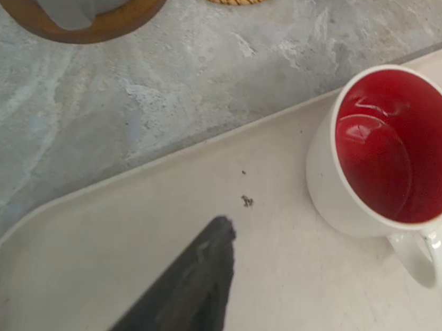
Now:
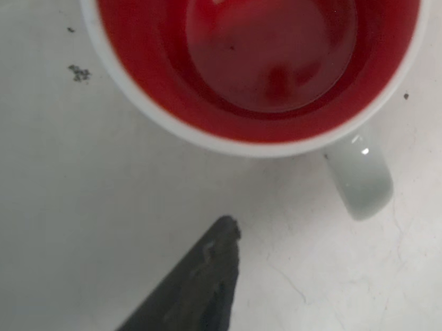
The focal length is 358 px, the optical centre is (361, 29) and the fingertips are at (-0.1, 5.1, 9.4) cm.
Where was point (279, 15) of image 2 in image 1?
[364, 165]
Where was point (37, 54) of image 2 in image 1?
[224, 187]
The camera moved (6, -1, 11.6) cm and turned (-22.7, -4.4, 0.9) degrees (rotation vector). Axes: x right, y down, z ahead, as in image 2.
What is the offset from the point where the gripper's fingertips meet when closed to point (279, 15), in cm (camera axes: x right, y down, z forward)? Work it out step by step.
Same point in image 1: (364, 165)
Lens distortion: small
Without the rotation = (364, 165) rotated by (22.7, 4.4, -0.9) degrees = (392, 17)
Disparity in x = 392 - 279 = 113 px
Pixels from centre = 392 - 361 = 31 px
Depth = (focal length * move right - pixels from centre * move ahead) / disparity = (358 * 6 - 31 * 11.6) / 113 = (2148 - 359.6) / 113 = 1788.4 / 113 = 15.8 cm
Right of the camera = (x - centre x) * depth / focal length = (279 - 361) * 15.8 / 358 = -3.6 cm
Down from the camera = (y - centre y) * depth / focal length = (15 - 29) * 15.8 / 358 = -0.6 cm
From the fingertips = (right, down, depth) - fingertips = (-3.6, -0.6, 15.8) - (-0.1, 5.1, 9.4) = (-3.5, -5.7, 6.4) cm
If I closed now, would that point be between the fingertips? no
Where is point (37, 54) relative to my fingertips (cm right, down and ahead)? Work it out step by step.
Same point in image 1: (224, 187)
Lens distortion: small
Without the rotation = (224, 187) rotated by (22.7, 4.4, -0.9) degrees = (266, 36)
Disparity in x = 266 - 37 = 229 px
Pixels from centre = 266 - 361 = -95 px
Depth = (focal length * move right - pixels from centre * move ahead) / disparity = (358 * 6 - (-95) * 11.6) / 229 = (2148 - (-1102)) / 229 = 3250 / 229 = 14.2 cm
Right of the camera = (x - centre x) * depth / focal length = (37 - 361) * 14.2 / 358 = -12.9 cm
Down from the camera = (y - centre y) * depth / focal length = (54 - 29) * 14.2 / 358 = 1.0 cm
From the fingertips = (right, down, depth) - fingertips = (-12.9, 1.0, 14.2) - (-0.1, 5.1, 9.4) = (-12.8, -4.1, 4.8) cm
If I closed now, would that point be between the fingertips? no
